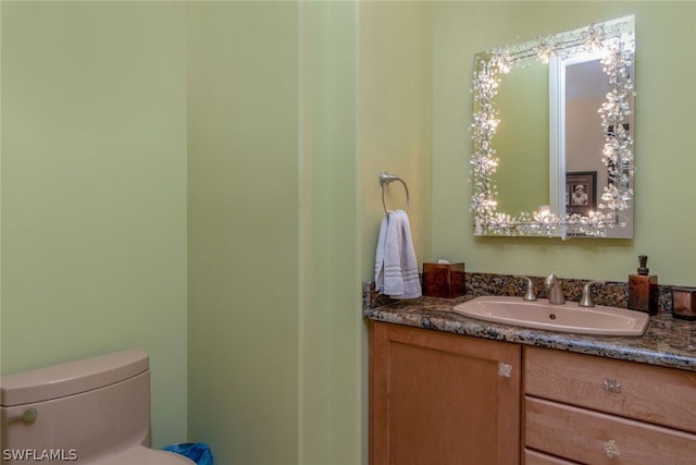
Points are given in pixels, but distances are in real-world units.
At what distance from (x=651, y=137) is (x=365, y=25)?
112 centimetres

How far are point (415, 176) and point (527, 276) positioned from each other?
25.4 inches

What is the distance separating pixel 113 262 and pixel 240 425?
80cm

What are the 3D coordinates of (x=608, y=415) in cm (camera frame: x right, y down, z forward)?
(69, 49, 100)

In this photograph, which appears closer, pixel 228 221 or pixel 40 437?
pixel 40 437

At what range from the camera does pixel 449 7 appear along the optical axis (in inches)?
71.1

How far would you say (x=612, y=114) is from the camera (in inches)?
55.5

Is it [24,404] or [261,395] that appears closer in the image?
[24,404]

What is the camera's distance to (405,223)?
144cm

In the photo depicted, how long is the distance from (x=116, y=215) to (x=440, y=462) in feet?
4.91

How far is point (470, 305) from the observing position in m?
1.44

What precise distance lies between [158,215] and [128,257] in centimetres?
21

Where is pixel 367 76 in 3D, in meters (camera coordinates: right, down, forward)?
(0.07, -0.57, 1.38)

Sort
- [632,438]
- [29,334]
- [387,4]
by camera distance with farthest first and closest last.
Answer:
[387,4] → [29,334] → [632,438]

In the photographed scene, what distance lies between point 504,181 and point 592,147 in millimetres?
345

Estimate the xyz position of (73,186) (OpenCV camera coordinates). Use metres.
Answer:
(-0.99, -0.16, 1.35)

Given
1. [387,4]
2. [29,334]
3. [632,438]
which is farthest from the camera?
[387,4]

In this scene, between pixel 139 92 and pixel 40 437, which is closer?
pixel 40 437

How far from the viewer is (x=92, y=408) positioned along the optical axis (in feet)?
4.01

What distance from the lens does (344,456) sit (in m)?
1.40

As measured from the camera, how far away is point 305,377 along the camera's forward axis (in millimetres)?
1285

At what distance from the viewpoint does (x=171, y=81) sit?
162cm

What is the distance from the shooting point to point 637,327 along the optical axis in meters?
1.11
